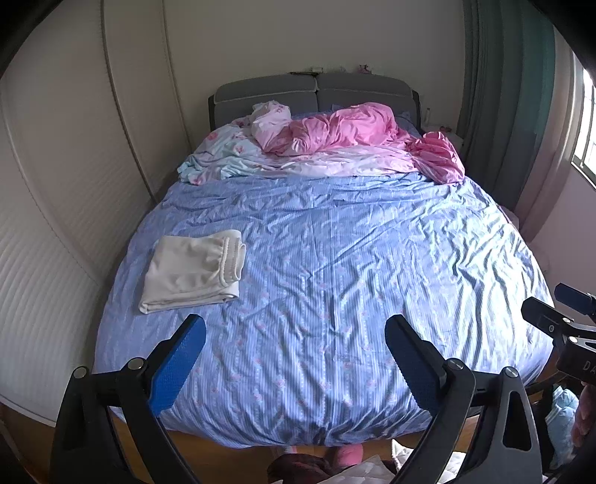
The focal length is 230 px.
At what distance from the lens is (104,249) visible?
107.5 centimetres

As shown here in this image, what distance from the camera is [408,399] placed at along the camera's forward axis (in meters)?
0.40

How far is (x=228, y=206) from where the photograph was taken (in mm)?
819

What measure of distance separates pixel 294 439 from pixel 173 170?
226.0 centimetres

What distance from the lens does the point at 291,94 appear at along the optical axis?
5.176 ft

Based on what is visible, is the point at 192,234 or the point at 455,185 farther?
the point at 455,185

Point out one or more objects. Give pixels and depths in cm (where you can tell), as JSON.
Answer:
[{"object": "grey headboard", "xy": [317, 91], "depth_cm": 158.6}, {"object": "white wardrobe wall", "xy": [56, 223]}, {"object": "green curtain", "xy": [502, 111]}, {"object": "blue bed cover", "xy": [335, 279], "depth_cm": 60.0}, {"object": "rumpled pink quilt", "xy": [354, 134], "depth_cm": 98.0}]

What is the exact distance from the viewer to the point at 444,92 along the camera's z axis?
153.7cm

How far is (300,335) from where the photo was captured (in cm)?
51.3

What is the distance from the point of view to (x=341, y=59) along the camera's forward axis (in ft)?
4.94

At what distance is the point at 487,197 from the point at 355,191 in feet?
2.34

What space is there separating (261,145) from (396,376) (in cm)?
114.6

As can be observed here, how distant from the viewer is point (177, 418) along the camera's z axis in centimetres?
41.4

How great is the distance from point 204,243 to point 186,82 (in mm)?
2090

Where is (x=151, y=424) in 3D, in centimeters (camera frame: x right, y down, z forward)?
(-4.4, 5.2, 4.5)

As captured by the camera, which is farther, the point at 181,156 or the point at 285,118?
the point at 181,156

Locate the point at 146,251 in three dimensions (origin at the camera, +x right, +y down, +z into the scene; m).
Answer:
(-0.555, -0.006, 0.726)
